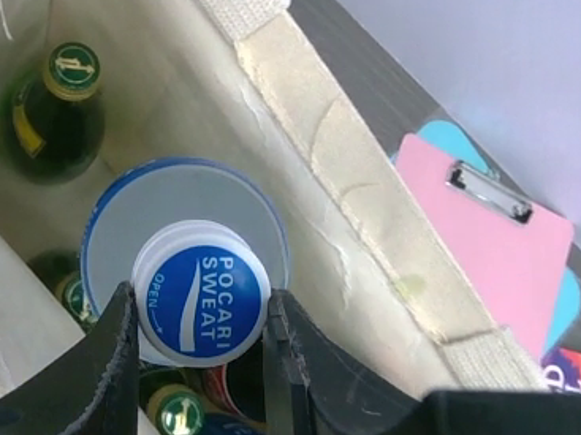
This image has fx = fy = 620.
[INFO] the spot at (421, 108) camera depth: 62.6 centimeters.
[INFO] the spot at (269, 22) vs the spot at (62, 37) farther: The spot at (62, 37).
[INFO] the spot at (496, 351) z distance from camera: 25.3 centimeters.
